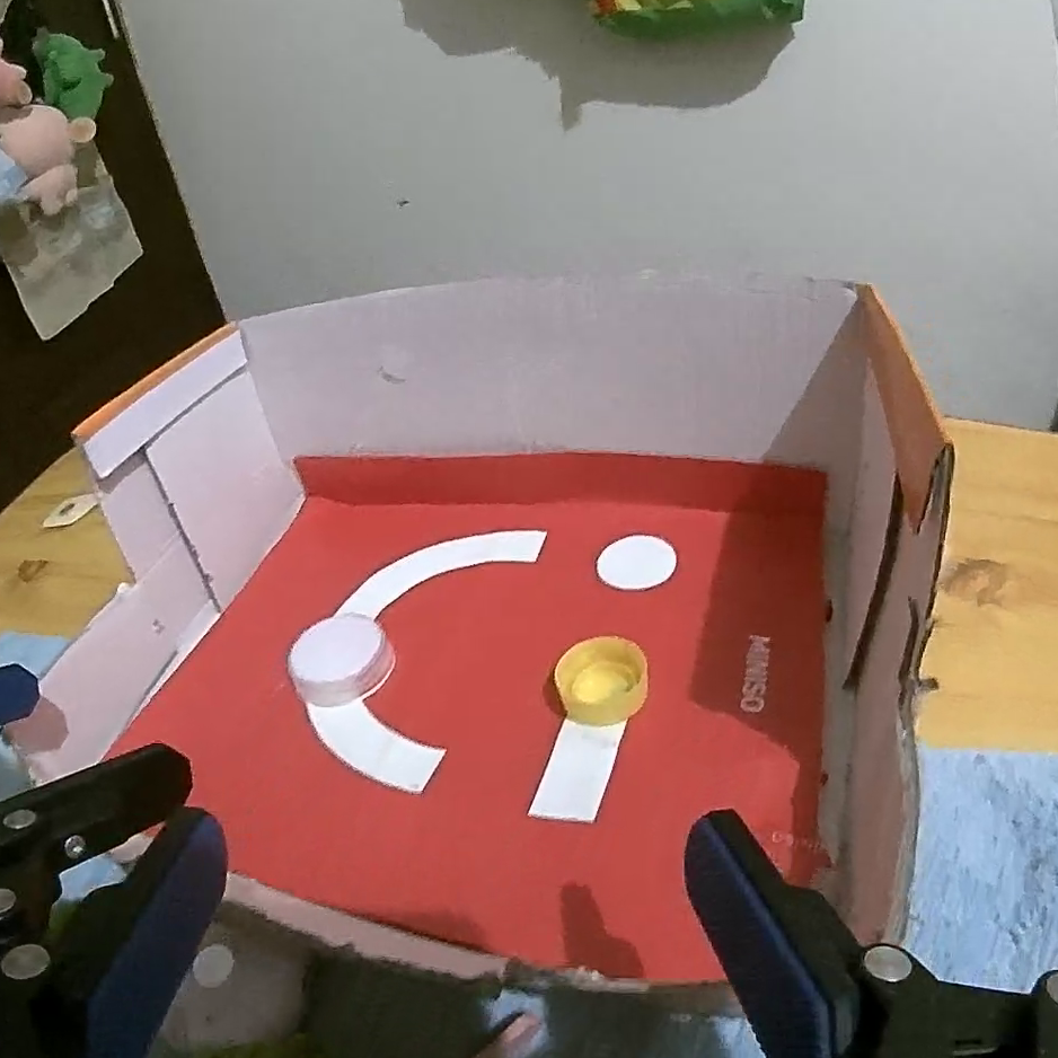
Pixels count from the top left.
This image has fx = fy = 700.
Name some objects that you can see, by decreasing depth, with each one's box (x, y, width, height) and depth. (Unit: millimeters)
- pink bottle cap: [288, 615, 108, 92]; 256 mm
- yellow bottle cap: [554, 636, 93, 90]; 229 mm

